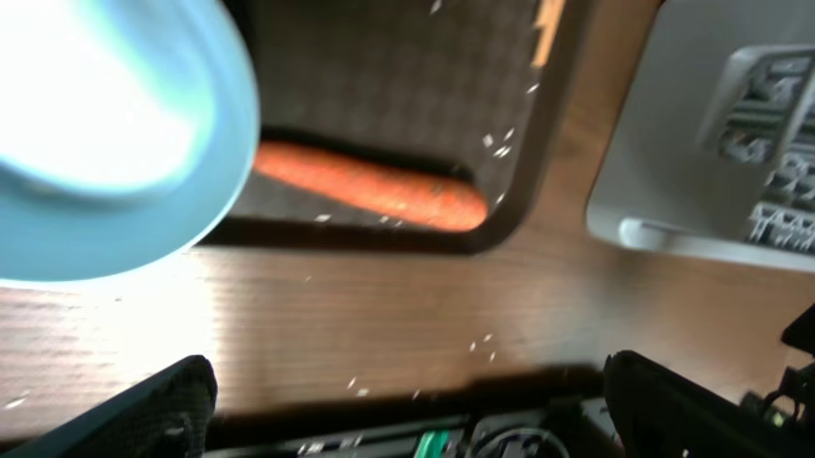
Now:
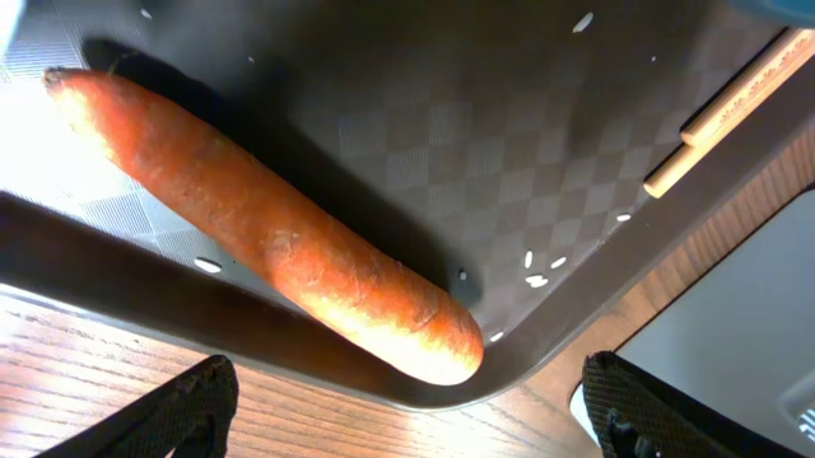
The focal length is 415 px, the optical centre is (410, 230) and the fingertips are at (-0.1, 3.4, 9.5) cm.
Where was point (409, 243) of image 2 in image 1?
[416, 160]
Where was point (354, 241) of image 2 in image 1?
[384, 168]
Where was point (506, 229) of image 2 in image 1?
[464, 130]
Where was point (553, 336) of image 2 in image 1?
[531, 180]
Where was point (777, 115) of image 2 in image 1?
out of view
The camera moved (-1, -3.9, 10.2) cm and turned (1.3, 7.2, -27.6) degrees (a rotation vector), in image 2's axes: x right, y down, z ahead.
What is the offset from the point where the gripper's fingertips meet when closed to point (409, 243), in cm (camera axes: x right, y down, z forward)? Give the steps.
In image 1: (416, 160)
Lens distortion: small
Without the rotation = (416, 160) rotated by (-1.3, -7.2, 27.6) degrees = (395, 168)
Parallax in y = 168 − 243 = -75 px
Pixels from centre = 168 − 230 = -62 px
Depth = (focal length × move down − pixels from centre × move ahead) / parallax = (415 × (-3.9) − (-62) × 10.2) / (-75) = (-1618.5 − (-632.4)) / (-75) = -986.1 / (-75) = 13.1 cm
Right of the camera = (x − centre x) × depth / focal length = (409 − 410) × 13.1 / 415 = 0.0 cm
Down from the camera = (y − centre y) × depth / focal length = (243 − 230) × 13.1 / 415 = 0.4 cm
From the fingertips = (right, down, depth) − fingertips = (0.0, 0.4, 13.1) − (-0.1, 3.4, 9.5) = (0.1, -3.0, 3.6) cm
If I closed now, would that point be between the fingertips? no
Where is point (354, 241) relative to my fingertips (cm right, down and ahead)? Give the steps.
In image 1: (384, 168)
Lens distortion: small
Without the rotation = (384, 168) rotated by (-1.3, -7.2, 27.6) degrees = (363, 159)
Parallax in y = 159 − 241 = -82 px
Pixels from centre = 159 − 230 = -71 px
Depth = (focal length × move down − pixels from centre × move ahead) / parallax = (415 × (-3.9) − (-71) × 10.2) / (-82) = (-1618.5 − (-724.2)) / (-82) = -894.3 / (-82) = 10.9 cm
Right of the camera = (x − centre x) × depth / focal length = (354 − 410) × 10.9 / 415 = -1.5 cm
Down from the camera = (y − centre y) × depth / focal length = (241 − 230) × 10.9 / 415 = 0.3 cm
From the fingertips = (right, down, depth) − fingertips = (-1.5, 0.3, 10.9) − (-0.1, 3.4, 9.5) = (-1.4, -3.1, 1.4) cm
If I closed now, would that point be between the fingertips? no
